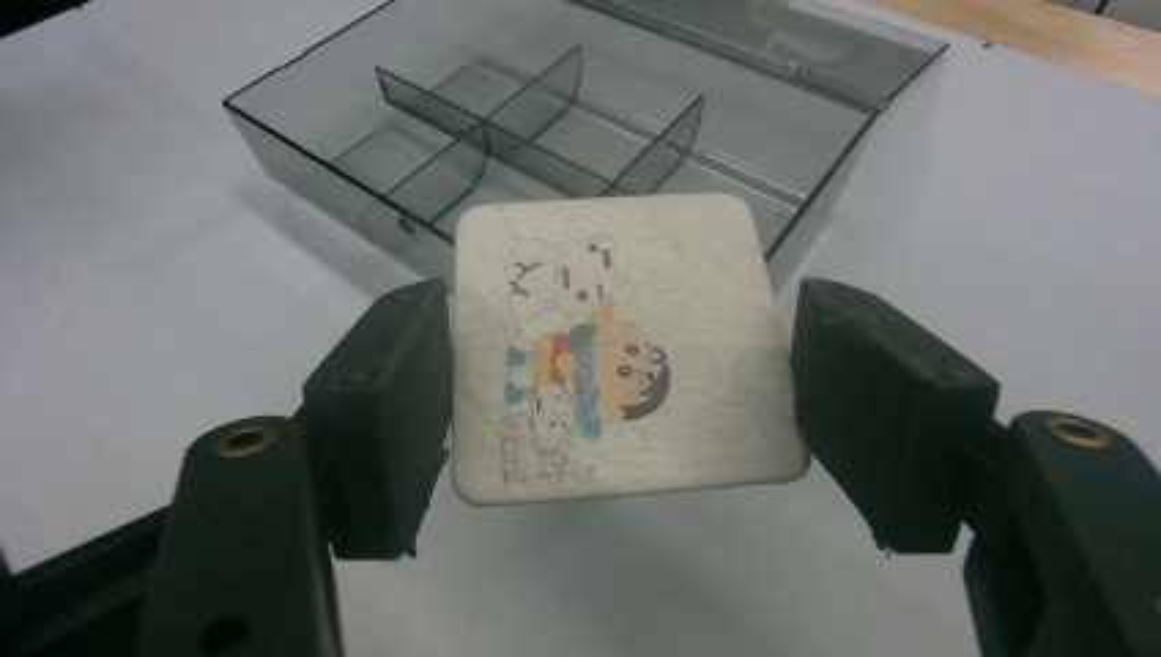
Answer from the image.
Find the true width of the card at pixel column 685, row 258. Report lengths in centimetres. ~5.1cm
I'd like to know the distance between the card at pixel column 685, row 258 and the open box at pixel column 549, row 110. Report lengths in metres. ~0.176m
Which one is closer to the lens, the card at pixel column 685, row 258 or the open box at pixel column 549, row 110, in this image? The card
